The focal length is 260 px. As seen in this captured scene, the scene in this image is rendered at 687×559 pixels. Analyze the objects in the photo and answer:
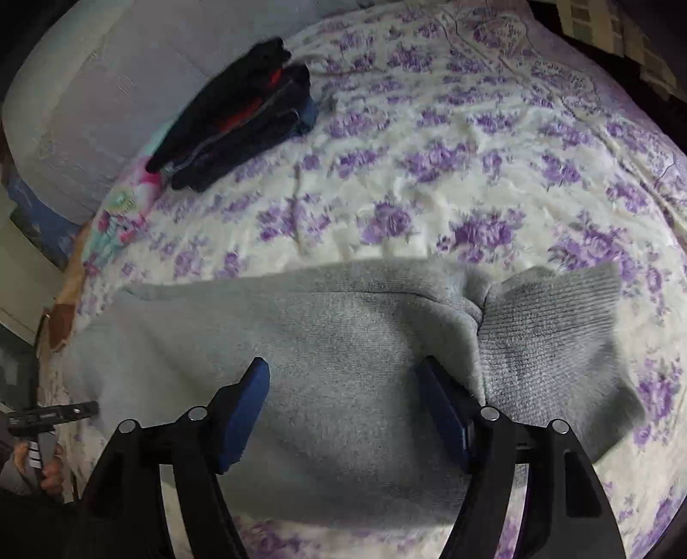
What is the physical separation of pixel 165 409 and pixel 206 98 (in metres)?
0.395

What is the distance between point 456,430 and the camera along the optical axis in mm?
73

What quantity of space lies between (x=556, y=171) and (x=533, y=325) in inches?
5.96

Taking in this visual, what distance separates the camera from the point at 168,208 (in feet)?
1.429

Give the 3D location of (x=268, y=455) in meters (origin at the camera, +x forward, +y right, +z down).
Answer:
(0.121, -0.042, 0.088)

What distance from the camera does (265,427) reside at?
0.416 feet

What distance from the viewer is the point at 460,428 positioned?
70mm

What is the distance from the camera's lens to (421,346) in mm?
118

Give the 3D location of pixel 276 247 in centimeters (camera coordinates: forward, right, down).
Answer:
(22.5, -6.0, -4.0)

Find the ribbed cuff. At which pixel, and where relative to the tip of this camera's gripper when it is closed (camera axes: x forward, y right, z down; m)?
[554, 335], offset (-0.038, 0.094, -0.017)

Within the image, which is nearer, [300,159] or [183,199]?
[300,159]

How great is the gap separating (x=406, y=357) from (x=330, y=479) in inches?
2.81

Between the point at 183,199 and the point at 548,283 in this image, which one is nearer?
the point at 548,283

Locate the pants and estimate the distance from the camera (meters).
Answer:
[300,344], 0.143 meters

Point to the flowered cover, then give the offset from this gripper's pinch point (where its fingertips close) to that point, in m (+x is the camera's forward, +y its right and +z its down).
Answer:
[472,172], offset (0.051, 0.101, -0.134)

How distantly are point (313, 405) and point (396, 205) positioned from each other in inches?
6.02

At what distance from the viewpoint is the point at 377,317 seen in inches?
5.26

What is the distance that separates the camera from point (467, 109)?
22.8 centimetres

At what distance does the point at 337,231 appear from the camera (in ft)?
0.679

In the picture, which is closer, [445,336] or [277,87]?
[445,336]

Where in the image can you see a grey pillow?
(86,99)
